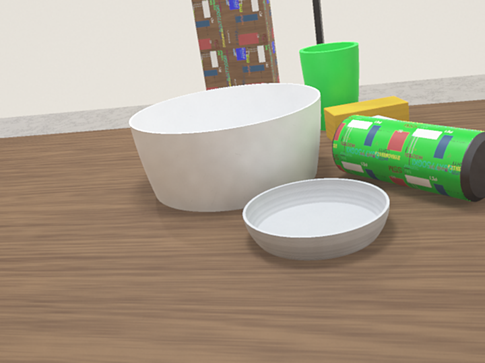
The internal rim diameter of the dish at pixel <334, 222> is 10 cm.
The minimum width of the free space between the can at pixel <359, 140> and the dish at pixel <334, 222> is 3 cm.
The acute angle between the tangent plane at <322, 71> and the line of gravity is 3°.
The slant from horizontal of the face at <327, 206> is 0°.
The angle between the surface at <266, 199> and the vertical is 11°.
